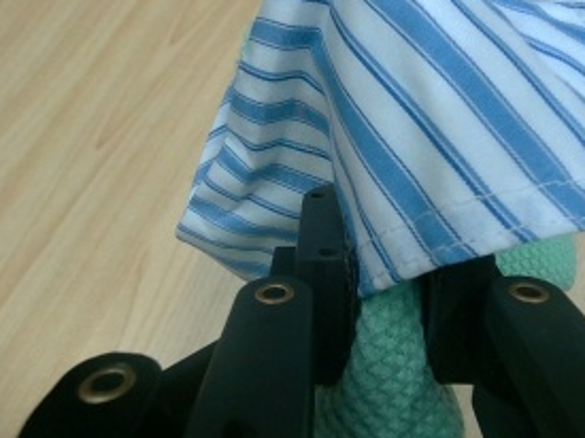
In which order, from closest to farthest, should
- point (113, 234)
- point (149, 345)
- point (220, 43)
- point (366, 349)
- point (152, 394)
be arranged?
point (152, 394) < point (366, 349) < point (149, 345) < point (113, 234) < point (220, 43)

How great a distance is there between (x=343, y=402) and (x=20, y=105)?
0.978 ft

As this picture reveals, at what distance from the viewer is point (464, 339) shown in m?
0.079

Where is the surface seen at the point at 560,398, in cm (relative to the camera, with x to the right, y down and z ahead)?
(3.2, 2.1, 5.1)

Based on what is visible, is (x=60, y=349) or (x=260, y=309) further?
(x=60, y=349)

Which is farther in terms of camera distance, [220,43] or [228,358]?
[220,43]

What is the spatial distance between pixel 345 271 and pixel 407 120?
0.096ft

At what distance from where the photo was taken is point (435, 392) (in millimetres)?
82

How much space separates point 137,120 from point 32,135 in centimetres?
6.6

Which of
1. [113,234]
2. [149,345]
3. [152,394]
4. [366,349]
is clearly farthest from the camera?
[113,234]

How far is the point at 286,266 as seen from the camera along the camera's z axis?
9.2cm

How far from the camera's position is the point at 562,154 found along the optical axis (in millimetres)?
72

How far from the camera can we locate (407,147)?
81mm

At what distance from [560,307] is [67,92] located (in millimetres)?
303

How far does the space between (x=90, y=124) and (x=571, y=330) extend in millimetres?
280

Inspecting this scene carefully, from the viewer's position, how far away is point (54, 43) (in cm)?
31.2

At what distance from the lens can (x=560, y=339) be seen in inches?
2.39

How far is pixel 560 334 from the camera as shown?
6.1 cm

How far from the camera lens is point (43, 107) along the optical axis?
11.67 inches

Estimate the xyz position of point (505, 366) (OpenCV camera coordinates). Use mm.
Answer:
(32, 22, 65)

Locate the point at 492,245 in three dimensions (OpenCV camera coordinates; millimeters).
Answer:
(33, 4, 72)

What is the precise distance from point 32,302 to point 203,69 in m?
0.156

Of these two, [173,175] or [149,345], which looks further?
[173,175]
